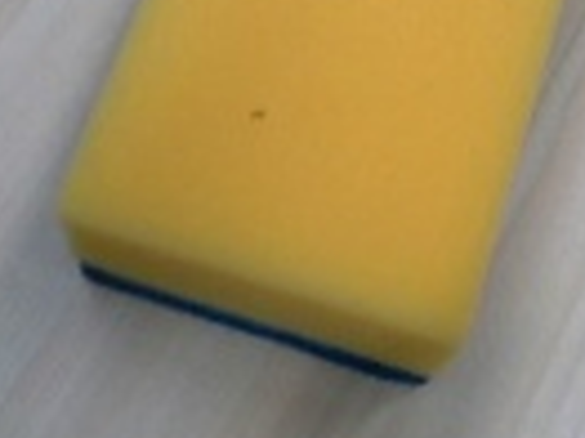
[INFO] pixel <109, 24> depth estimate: 20.7 centimeters
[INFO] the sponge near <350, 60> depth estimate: 16.7 centimeters
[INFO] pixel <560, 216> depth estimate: 19.7 centimeters
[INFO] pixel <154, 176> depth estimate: 15.8 centimeters
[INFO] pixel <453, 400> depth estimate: 18.3 centimeters
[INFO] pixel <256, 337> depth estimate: 18.5 centimeters
